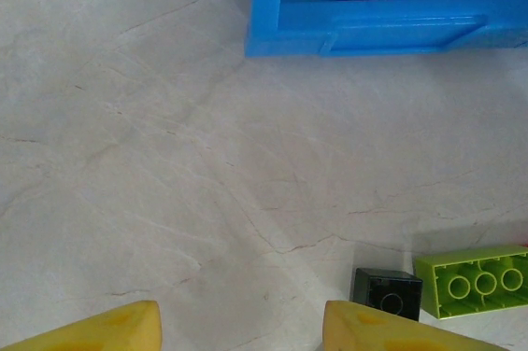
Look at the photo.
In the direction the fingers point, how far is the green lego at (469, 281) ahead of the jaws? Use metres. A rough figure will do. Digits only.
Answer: 0.10
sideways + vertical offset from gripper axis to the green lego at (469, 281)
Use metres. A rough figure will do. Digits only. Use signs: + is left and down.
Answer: (-0.13, 0.07)
